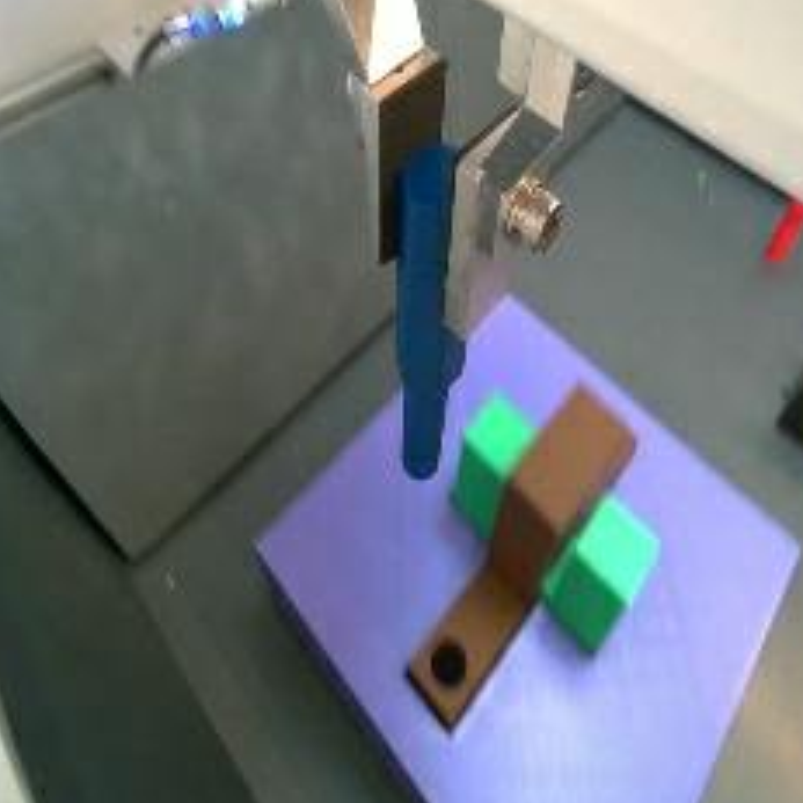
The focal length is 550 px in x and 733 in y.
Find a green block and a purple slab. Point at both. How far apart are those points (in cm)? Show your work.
Green block: at (495, 443), depth ≈ 28.6 cm
Purple slab: at (370, 557), depth ≈ 31.2 cm
Difference across the image ≈ 8.5 cm
Depth difference = 31.2 - 28.6 = 2.6 cm
Distance = √(difference across the image² + depth difference²) = √(8.5² + 2.6²) = 8.9 cm
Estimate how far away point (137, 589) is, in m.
0.354
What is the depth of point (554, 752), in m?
0.265
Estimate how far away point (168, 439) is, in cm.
36.9
